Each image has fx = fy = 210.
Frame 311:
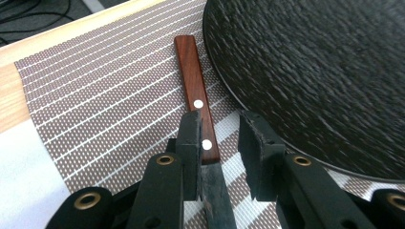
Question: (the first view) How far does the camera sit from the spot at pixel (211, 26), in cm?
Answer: That's 14.5 cm.

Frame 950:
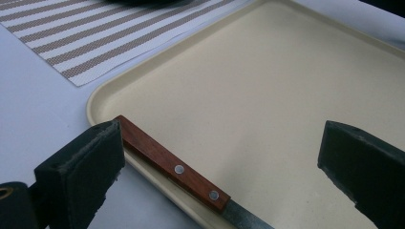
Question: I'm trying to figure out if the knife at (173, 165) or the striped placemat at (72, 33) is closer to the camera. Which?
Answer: It looks like the knife is nearer.

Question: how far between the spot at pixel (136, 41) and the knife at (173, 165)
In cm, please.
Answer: Close to 15.9 cm.

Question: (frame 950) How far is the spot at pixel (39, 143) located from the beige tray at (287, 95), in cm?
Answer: I get 22.1 cm.

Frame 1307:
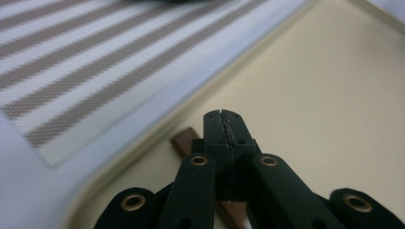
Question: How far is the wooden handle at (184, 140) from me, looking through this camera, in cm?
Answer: It's roughly 12.6 cm from the lens.

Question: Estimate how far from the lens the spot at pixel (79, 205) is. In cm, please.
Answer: About 9.4 cm from the camera.

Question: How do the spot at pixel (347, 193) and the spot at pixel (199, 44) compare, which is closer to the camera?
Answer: The spot at pixel (347, 193) is nearer the lens.

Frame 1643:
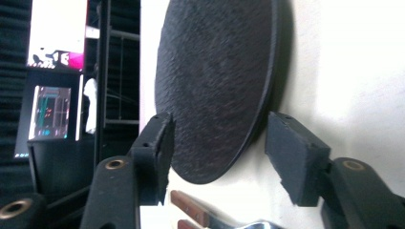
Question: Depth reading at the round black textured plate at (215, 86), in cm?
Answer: It's roughly 17.3 cm from the lens.

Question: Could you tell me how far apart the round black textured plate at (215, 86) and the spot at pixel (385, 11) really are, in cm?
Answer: Just about 11.1 cm.

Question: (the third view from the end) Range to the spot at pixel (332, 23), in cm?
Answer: Maybe 33.9 cm.

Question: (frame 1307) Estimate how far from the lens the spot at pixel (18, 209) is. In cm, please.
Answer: It's roughly 9.8 cm from the lens.

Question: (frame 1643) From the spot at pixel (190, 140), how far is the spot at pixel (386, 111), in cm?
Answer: Best guess: 15.0 cm.

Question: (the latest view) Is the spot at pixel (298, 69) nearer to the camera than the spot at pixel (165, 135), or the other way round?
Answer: The spot at pixel (165, 135) is closer to the camera.

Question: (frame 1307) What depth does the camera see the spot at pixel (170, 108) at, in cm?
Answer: The depth is 14.1 cm.

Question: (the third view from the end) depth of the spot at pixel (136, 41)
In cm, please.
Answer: Depth: 23.2 cm.

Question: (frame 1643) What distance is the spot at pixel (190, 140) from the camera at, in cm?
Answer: Its depth is about 20.2 cm.

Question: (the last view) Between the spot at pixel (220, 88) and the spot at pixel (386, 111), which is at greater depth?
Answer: The more distant is the spot at pixel (220, 88).

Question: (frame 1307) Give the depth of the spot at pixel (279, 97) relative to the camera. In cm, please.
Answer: 16.5 cm, roughly.

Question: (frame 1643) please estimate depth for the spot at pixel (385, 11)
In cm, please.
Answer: The depth is 8.3 cm.

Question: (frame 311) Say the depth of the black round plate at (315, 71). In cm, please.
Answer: 15.5 cm from the camera.

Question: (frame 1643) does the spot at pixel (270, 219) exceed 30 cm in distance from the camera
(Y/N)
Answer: N

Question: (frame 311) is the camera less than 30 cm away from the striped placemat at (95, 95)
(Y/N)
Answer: Y

